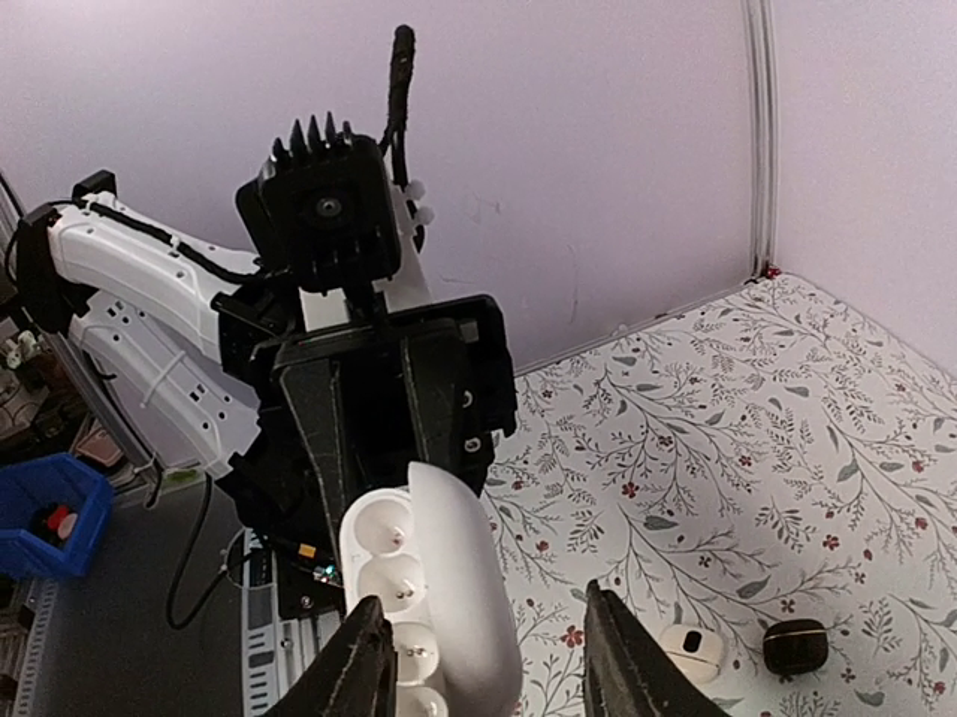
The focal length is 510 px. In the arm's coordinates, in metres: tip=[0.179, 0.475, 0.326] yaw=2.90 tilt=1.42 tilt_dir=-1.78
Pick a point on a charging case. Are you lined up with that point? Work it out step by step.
Charging case: pixel (437, 526)
Spot straight below the gripper: (487, 616)
Gap right in the image: about -0.008 m
Gap up in the image: about 0.019 m
Image right, in the arm's axes = (cos(yaw), sin(yaw)) = (cos(2.90), sin(2.90)) = (-0.971, 0.239)
Image up, in the arm's axes = (-sin(yaw), cos(yaw)) = (-0.239, -0.971)
Move = gap right * image right + gap up * image up = -0.008 * (-0.971, 0.239) + 0.019 * (-0.239, -0.971) = (0.003, -0.020) m
Target = tip + move = (0.179, 0.475) + (0.003, -0.020) = (0.182, 0.455) m
Length of the move = sqrt(0.003^2 + (-0.020)^2) = 0.02022 m
Lined up (within 0.02 m)? 0.02022 >= 0.02, so no
